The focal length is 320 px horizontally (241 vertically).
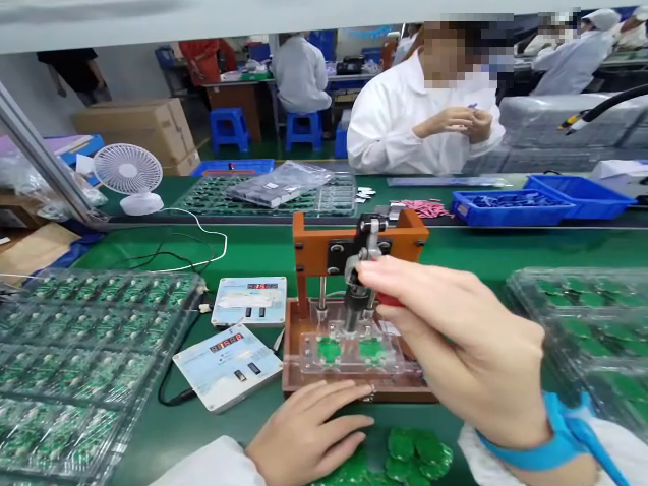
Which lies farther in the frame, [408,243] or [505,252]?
[505,252]

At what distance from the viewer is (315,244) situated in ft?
0.99

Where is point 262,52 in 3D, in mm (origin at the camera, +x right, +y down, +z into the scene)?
(-666, -2594, 3550)

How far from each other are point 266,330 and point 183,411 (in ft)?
0.64

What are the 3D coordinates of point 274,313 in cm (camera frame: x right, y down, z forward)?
(-8.0, 15.0, 48.8)

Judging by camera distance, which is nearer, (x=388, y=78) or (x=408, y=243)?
(x=408, y=243)

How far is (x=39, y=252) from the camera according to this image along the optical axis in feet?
2.34

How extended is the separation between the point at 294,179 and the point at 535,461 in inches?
37.28

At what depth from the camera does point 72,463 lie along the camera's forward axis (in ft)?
0.97

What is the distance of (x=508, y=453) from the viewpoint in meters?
0.18

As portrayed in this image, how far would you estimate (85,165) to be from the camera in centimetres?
95.7

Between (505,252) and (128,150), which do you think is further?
(505,252)

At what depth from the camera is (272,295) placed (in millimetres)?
515

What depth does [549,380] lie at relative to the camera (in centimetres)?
45.9

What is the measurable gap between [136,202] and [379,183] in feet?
2.34

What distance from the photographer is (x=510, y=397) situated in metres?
0.16

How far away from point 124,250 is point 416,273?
1002 mm

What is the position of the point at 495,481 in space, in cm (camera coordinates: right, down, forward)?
(10.2, 19.1, 18.5)

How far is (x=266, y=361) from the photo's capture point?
0.41 meters

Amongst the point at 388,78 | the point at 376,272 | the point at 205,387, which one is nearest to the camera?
the point at 376,272

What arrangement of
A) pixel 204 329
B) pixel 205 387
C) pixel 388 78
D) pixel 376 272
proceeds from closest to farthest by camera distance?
pixel 376 272
pixel 205 387
pixel 204 329
pixel 388 78

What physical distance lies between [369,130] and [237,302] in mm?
819

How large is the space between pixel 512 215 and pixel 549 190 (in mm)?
205
